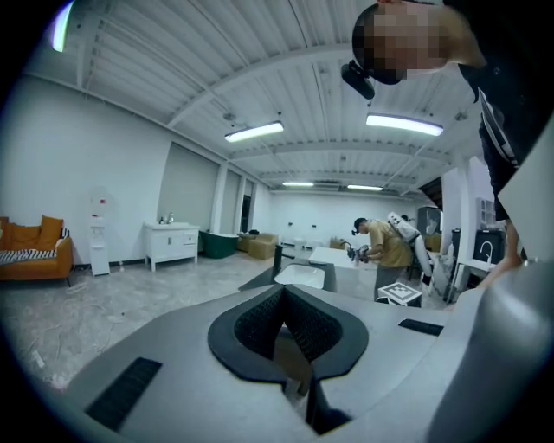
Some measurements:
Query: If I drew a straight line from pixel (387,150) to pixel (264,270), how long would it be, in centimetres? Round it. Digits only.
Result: 371
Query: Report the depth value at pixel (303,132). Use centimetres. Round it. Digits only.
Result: 238
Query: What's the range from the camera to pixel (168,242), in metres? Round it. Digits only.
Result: 1.95
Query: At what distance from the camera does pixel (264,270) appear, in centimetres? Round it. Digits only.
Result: 284
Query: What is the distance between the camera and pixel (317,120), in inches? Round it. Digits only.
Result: 77
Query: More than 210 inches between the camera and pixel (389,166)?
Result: no
